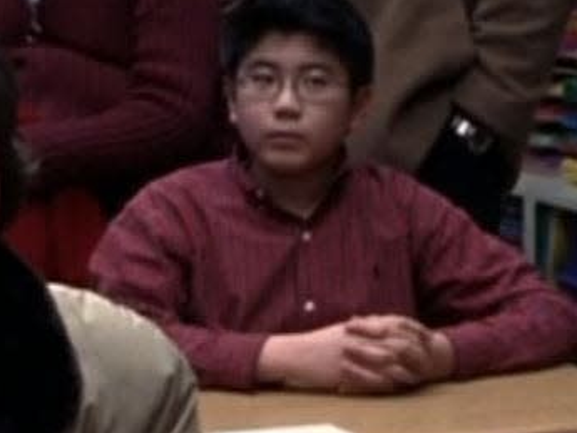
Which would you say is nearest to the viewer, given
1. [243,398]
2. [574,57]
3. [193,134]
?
[243,398]

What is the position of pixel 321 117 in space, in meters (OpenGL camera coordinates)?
(0.04, 0.12, -6.19)

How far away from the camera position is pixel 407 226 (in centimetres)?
618

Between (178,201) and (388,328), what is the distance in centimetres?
43

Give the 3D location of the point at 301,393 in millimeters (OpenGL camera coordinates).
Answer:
(16, -214, -5889)

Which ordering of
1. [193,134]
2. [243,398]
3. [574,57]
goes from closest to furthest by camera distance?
[243,398]
[193,134]
[574,57]

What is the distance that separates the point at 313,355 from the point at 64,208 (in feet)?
3.71

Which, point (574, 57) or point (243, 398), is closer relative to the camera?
point (243, 398)

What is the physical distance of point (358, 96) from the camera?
20.6 feet

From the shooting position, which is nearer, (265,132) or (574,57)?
(265,132)

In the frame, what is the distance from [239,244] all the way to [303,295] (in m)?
0.10

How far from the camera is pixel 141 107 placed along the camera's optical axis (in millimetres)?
6943

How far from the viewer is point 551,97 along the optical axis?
33.7ft

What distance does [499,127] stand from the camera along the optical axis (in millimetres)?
6837

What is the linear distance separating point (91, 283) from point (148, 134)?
758 millimetres

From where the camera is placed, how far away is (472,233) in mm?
6202

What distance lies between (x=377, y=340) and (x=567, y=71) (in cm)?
432

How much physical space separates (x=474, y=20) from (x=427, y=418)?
1320mm

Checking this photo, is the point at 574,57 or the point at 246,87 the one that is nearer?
the point at 246,87

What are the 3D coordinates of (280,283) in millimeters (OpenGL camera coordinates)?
(-10, -84, -6110)

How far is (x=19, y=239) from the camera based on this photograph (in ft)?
22.5

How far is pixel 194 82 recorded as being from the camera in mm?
6979

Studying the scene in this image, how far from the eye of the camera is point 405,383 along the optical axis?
5.86 metres
